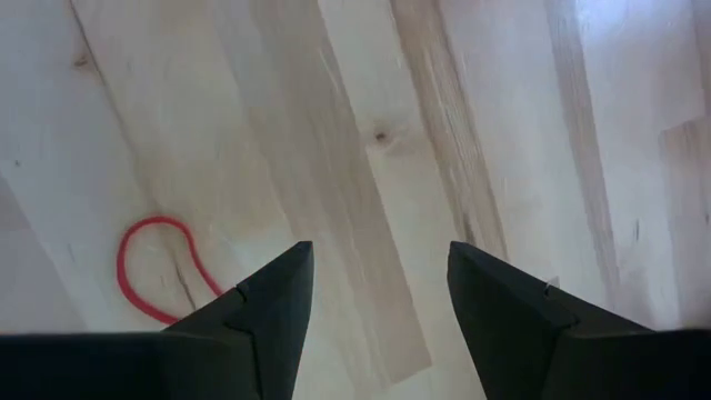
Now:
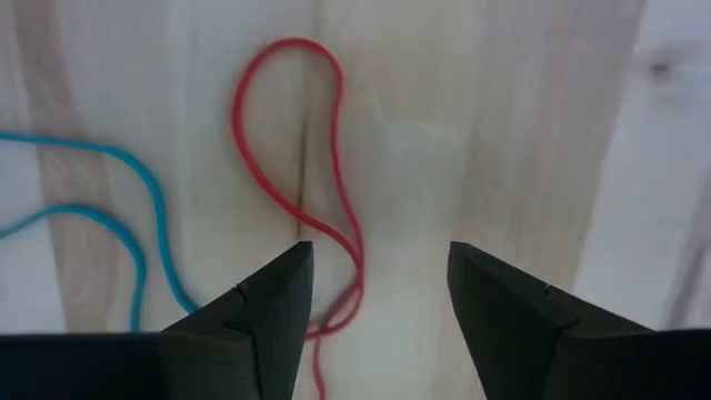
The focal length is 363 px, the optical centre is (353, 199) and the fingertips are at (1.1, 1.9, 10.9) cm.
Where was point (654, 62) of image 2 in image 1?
[377, 133]
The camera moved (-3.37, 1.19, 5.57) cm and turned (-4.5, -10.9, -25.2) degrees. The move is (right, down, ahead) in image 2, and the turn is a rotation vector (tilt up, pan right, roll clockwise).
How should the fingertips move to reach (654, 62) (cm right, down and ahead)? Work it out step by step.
Match in image 1: (377, 133)
Lens distortion: small
Without the rotation = (377, 133) rotated by (4.5, 10.9, 25.2) degrees = (481, 134)
Shift in x = 481 - 654 = -173 px
Pixels from centre = 481 - 353 = 128 px
Depth = (focal length · move right - pixels from centre · move ahead) / shift = (363 · (-3.37) - 128 · 5.57) / (-173) = (-1223.31 - 712.96) / (-173) = -1936.27 / (-173) = 11.2 cm
Right of the camera = (x - centre x) · depth / focal length = (654 - 353) · 11.2 / 363 = 9.3 cm
Down from the camera = (y - centre y) · depth / focal length = (62 - 199) · 11.2 / 363 = -4.2 cm
From the fingertips = (right, down, depth) - fingertips = (9.3, -4.2, 11.2) - (1.1, 1.9, 10.9) = (8.2, -6.1, 0.3) cm
Between the fingers? no
